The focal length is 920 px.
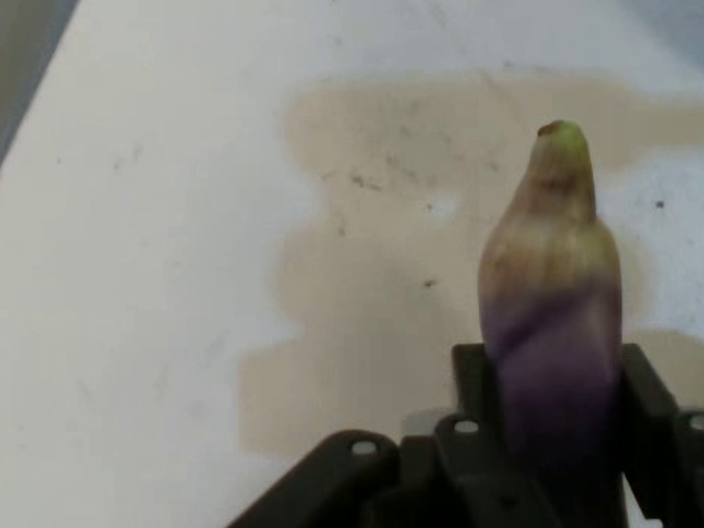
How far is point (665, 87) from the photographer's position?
0.245 m

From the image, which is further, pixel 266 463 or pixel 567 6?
pixel 266 463

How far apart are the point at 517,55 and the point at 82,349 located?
0.161 metres

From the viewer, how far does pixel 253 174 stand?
276 mm

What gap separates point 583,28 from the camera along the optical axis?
0.819 ft

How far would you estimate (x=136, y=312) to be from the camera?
288 mm

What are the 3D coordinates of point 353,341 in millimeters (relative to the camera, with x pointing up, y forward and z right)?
(-23, 271, 0)

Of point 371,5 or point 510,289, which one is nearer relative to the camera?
point 510,289

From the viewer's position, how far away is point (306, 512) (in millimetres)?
118

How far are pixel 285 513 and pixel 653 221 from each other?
16.3cm

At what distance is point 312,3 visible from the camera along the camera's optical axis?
0.883 feet

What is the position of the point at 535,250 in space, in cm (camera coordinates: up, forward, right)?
(0.2, 15.9, 3.2)

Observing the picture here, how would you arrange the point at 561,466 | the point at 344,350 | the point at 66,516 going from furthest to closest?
the point at 66,516 > the point at 344,350 > the point at 561,466

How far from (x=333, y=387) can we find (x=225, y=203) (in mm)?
64

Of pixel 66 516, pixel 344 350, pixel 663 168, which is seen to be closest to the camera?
pixel 663 168

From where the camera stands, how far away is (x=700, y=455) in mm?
124

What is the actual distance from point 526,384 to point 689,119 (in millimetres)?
119

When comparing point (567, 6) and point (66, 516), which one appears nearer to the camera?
point (567, 6)

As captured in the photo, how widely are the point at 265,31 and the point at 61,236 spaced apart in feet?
0.300

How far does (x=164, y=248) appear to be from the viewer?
0.285m

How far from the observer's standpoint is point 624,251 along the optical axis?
0.249m

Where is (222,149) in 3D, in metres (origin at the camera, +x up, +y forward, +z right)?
(0.035, 0.279, -0.039)

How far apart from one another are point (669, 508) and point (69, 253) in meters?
0.213
